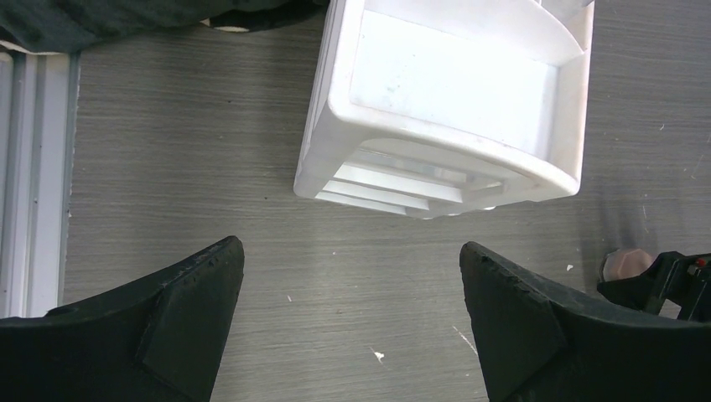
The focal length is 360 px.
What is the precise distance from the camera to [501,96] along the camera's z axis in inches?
9.57

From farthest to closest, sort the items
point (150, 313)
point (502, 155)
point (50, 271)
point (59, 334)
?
point (50, 271)
point (502, 155)
point (150, 313)
point (59, 334)

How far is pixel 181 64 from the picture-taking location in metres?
0.40

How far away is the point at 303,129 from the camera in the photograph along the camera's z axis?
422mm

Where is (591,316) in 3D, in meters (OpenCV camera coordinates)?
(0.047, 0.022, 0.071)

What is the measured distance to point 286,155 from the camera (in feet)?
1.36

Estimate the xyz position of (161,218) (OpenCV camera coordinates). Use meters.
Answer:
(-0.204, 0.015, 0.379)

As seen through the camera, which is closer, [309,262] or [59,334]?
[59,334]

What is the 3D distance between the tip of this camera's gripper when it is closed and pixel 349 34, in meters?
0.09

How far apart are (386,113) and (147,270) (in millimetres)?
327

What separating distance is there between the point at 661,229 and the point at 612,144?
0.14 meters

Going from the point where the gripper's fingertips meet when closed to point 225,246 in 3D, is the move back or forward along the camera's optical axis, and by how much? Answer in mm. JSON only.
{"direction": "back", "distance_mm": 20}

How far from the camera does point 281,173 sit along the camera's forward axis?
0.41 m

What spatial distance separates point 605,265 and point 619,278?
0.093 feet

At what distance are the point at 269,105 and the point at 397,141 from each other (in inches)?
11.06

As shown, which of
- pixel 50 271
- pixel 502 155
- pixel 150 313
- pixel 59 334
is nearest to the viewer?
pixel 59 334

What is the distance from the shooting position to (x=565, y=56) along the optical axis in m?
0.24

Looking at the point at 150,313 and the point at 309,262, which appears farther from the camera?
the point at 309,262

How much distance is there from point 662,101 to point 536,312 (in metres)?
0.65

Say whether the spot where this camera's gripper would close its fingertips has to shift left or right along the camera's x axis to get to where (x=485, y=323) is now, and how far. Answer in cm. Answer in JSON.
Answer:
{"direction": "right", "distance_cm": 4.5}

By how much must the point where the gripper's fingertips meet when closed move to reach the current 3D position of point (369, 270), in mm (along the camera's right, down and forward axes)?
(19, 60, 271)

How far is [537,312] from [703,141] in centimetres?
69.5

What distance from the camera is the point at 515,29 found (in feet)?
0.72

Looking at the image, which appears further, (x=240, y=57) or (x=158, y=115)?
(x=240, y=57)

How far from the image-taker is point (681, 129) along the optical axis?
54.8 centimetres

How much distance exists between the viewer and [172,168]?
0.39m

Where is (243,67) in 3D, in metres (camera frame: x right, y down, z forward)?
(-0.128, -0.156, 0.414)
